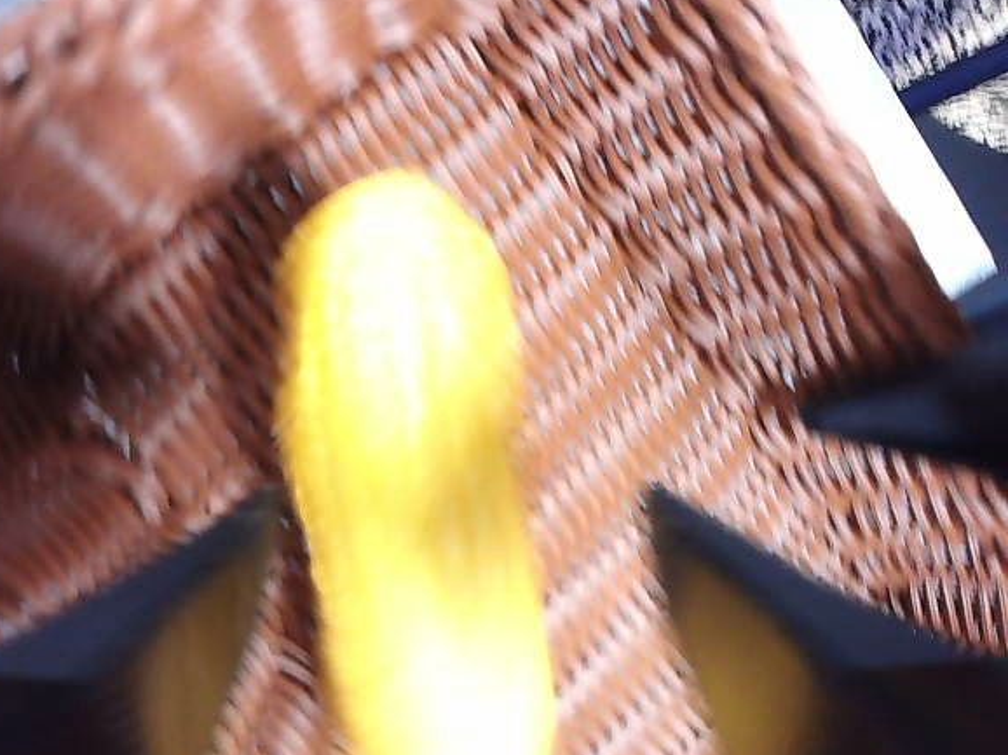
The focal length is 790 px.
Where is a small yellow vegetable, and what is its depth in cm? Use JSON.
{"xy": [407, 457], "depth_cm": 17.9}
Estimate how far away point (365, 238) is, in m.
0.19
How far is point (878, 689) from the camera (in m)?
0.09
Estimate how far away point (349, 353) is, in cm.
18.0
